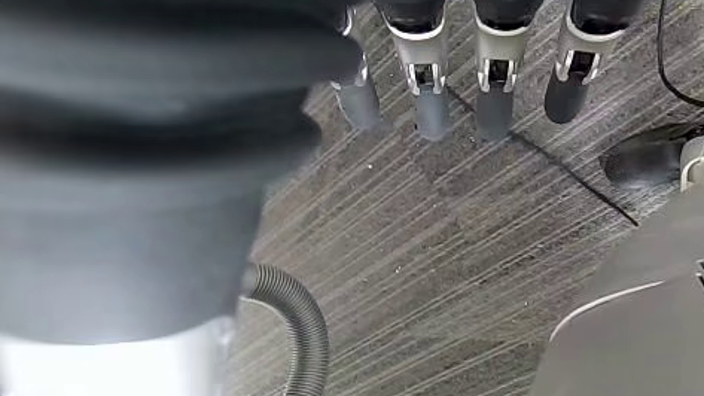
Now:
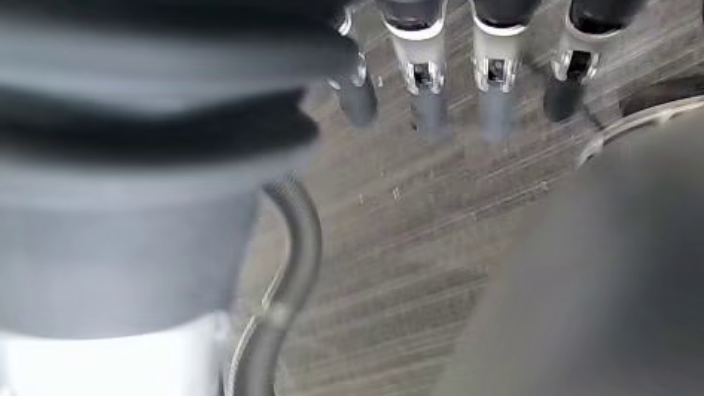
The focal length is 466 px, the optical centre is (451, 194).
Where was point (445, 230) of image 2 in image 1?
[452, 302]
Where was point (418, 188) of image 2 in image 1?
[420, 264]
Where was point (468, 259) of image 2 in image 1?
[479, 329]
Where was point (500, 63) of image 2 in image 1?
on the gripper
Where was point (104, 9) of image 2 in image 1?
on the gripper
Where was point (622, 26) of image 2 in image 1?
on the gripper
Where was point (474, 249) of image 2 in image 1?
[483, 318]
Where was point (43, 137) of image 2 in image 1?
on the gripper
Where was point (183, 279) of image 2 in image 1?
on the gripper
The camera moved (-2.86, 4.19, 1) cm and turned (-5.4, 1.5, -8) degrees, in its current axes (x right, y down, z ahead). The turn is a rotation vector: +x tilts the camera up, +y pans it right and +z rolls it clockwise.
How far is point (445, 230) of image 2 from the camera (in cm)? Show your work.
In image 1: (452, 302)
Lens distortion: small
Without the rotation = (452, 302) rotated by (5.4, -1.5, 8) degrees = (428, 255)
Shift in y = 255 - 230 = 25 px
Pixels from centre = 255 - 194 = 61 px
Depth = (focal length * move down - pixels from centre * move ahead) / shift = (466 * 4.19 - 61 * 1) / 25 = (1952.54 - 61) / 25 = 1891.54 / 25 = 75.7 cm
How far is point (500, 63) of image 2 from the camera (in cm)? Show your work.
In image 1: it moves with the camera, so can't triangulate
Depth by eye ~ 16.0 cm
